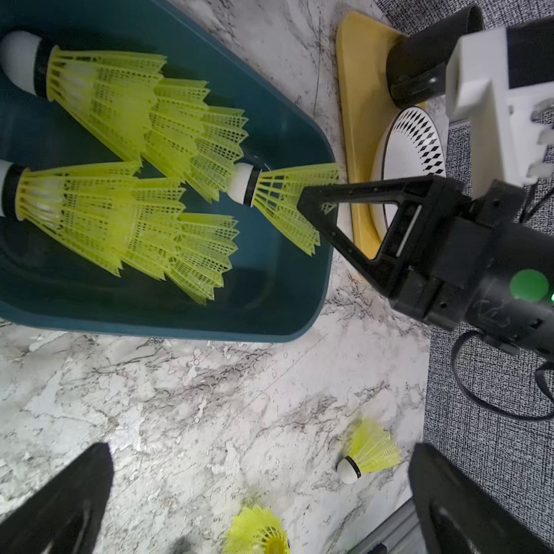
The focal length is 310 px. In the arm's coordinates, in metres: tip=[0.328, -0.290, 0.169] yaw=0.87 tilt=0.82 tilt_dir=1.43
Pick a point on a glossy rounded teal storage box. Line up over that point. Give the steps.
Glossy rounded teal storage box: at (7, 266)
Spot straight below the gripper: (99, 350)
Gap right in the picture: about -0.047 m
Gap up in the picture: about 0.054 m
Picture right, in the arm's axes = (cos(yaw), sin(yaw)) = (cos(0.87), sin(0.87)) = (0.645, 0.764)
Picture up, in the arm's axes = (-sin(yaw), cos(yaw)) = (-0.764, 0.645)
Move = gap right * picture right + gap up * picture up = -0.047 * (0.645, 0.764) + 0.054 * (-0.764, 0.645) = (-0.072, -0.001) m
Goal = tip + move = (0.328, -0.290) + (-0.072, -0.001) = (0.256, -0.291) m
Distance to move = sqrt((-0.072)^2 + (-0.001)^2) = 0.072 m
Lined up to begin with (within 0.02 m)? 0.072 >= 0.02, so no
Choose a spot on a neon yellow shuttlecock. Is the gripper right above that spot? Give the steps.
Neon yellow shuttlecock: at (256, 533)
Spot straight below the gripper: (99, 350)
Gap right in the picture: about 0.134 m
Gap up in the picture: about -0.194 m
Picture right, in the arm's axes = (cos(yaw), sin(yaw)) = (cos(0.87), sin(0.87)) = (0.645, 0.764)
Picture up, in the arm's axes = (-sin(yaw), cos(yaw)) = (-0.764, 0.645)
Move = gap right * picture right + gap up * picture up = 0.134 * (0.645, 0.764) + (-0.194) * (-0.764, 0.645) = (0.235, -0.023) m
Goal = tip + move = (0.328, -0.290) + (0.235, -0.023) = (0.563, -0.313) m
Distance to move = sqrt(0.235^2 + (-0.023)^2) = 0.236 m
Lined up (within 0.02 m)? 0.236 >= 0.02, so no
